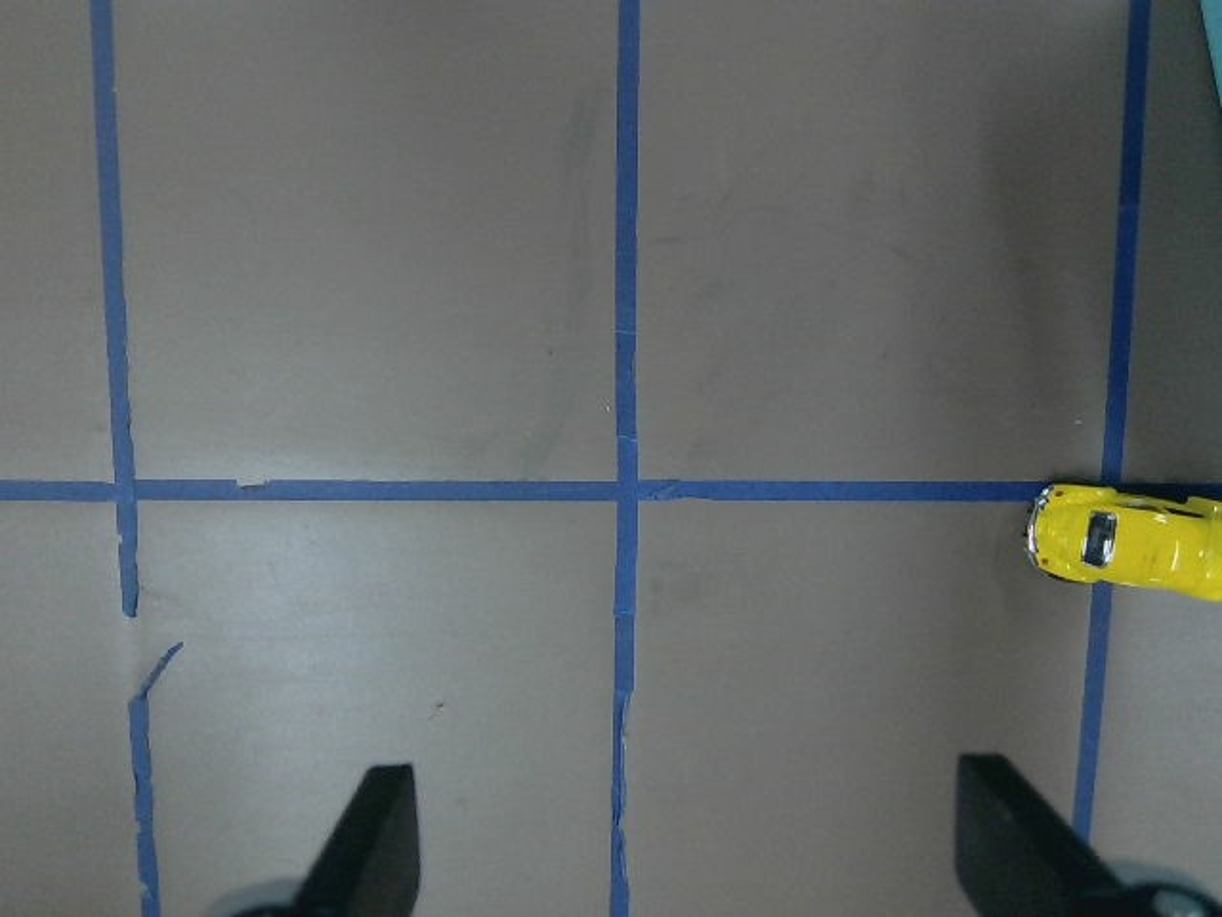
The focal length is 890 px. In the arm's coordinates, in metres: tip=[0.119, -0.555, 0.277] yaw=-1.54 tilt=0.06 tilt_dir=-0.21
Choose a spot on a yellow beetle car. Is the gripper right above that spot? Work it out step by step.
Yellow beetle car: pixel (1089, 533)
Going straight down, the gripper lands at: (637, 549)
Error right in the image ≈ 0.214 m
Error up in the image ≈ 0.005 m
Image right, in the arm's axes = (cos(yaw), sin(yaw)) = (cos(-1.54), sin(-1.54)) = (0.031, -1.000)
Image up, in the arm's axes = (-sin(yaw), cos(yaw)) = (1.000, 0.031)
Move = error right × image right + error up × image up = 0.214 × (0.031, -1.000) + 0.005 × (1.000, 0.031) = (0.012, -0.214) m
Target = tip + move = (0.119, -0.555) + (0.012, -0.214) = (0.131, -0.769) m
Length of the move = √(0.012² + (-0.214)²) = 0.214 m
Lined up (within 0.02 m)? 0.214 ≥ 0.02, so no
